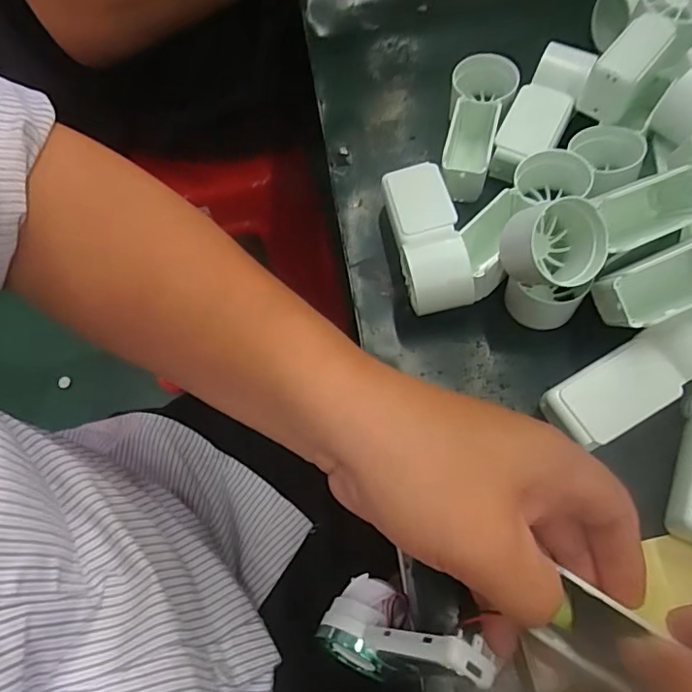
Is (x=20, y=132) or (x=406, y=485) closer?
(x=406, y=485)

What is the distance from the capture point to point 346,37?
419 mm

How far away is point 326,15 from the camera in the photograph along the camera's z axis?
1.409 ft

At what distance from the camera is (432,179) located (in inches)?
12.16

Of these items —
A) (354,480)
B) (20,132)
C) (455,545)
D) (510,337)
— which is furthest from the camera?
(510,337)

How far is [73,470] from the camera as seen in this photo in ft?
0.893

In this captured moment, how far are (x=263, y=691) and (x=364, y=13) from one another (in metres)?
0.452

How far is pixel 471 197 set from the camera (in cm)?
32.6

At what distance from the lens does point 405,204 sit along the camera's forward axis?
305mm

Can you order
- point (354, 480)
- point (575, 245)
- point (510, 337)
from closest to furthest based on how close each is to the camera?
point (354, 480)
point (575, 245)
point (510, 337)

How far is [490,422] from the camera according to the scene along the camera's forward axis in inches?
7.53

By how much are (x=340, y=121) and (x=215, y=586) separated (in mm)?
311

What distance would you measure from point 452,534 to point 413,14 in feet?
1.280

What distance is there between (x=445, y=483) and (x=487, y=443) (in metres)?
0.022

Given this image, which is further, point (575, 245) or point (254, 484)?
point (254, 484)

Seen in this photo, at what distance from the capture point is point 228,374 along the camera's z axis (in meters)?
0.218

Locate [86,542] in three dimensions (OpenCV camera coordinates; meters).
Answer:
(-0.122, 0.092, 0.254)

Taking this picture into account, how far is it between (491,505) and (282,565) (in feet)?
0.816

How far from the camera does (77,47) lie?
1.259 feet

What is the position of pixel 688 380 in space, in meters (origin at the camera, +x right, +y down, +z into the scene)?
(0.157, 0.016, 0.248)

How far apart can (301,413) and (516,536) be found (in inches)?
3.21

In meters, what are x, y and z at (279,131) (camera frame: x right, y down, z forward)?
(-0.079, -0.255, 0.645)
